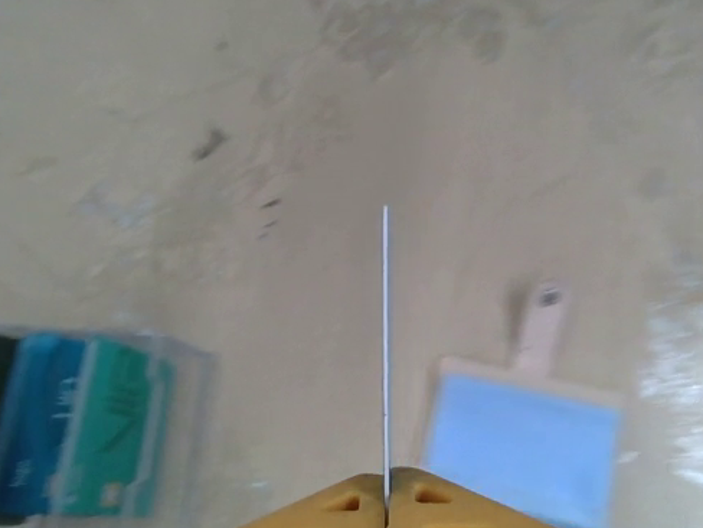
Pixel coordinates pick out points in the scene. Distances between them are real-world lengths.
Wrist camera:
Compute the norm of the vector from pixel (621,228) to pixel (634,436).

Straight line: 5.1 inches.

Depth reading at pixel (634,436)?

It's roughly 11.5 inches from the lens.

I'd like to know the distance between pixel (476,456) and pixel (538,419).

approx 1.6 inches

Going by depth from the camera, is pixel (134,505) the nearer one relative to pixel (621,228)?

yes

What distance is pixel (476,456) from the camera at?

Maybe 11.6 inches.

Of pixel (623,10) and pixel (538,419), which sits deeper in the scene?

I think pixel (623,10).

